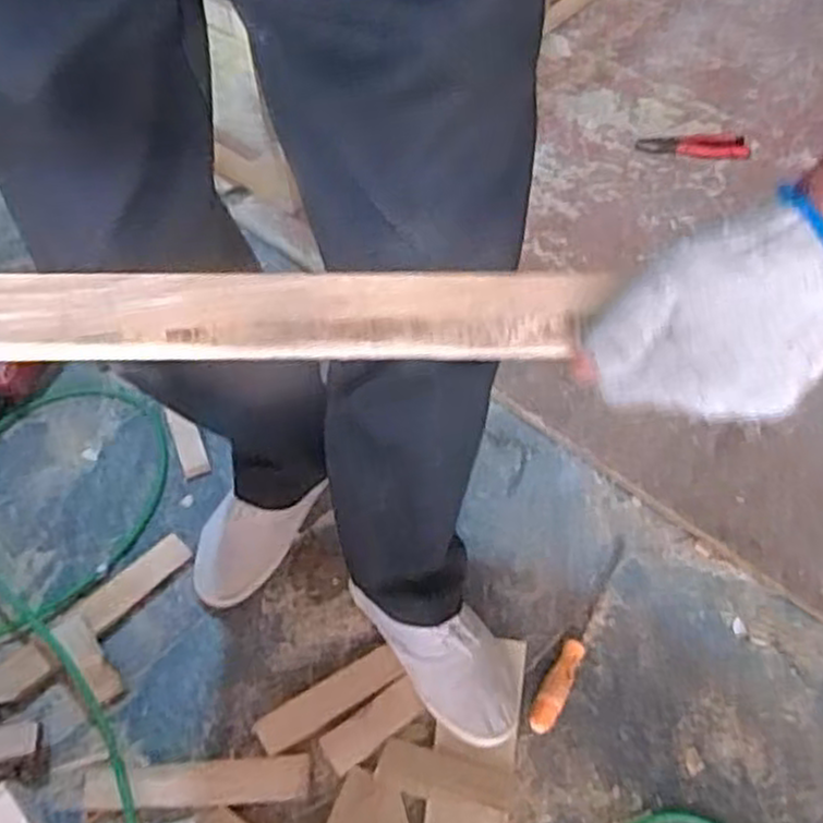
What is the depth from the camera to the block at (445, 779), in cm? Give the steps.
Edges: (377, 761), (513, 799)
Real size parallel to the image plane: about 13.7 cm
Size in pixels = sqrt((513 - 377)^2 + (799 - 761)^2) = 141 px
Focal length: about 800 px
Distance from the camera = focal length * real size / size in pixels = 800 * 13.7 / 141 = 77.7 cm
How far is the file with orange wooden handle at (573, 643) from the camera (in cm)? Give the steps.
Edges: (618, 540), (535, 734)
Real size parallel to the image plane: about 23.3 cm
Size in pixels = sqrt((618 - 535)^2 + (734 - 540)^2) = 211 px
Distance from the camera = focal length * real size / size in pixels = 800 * 23.3 / 211 = 88.3 cm
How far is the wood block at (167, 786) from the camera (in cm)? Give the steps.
Edges: (54, 794), (310, 777)
Real size parallel to the image plane: about 24.7 cm
Size in pixels = sqrt((310 - 54)^2 + (794 - 777)^2) = 257 px
Distance from the camera = focal length * real size / size in pixels = 800 * 24.7 / 257 = 76.9 cm
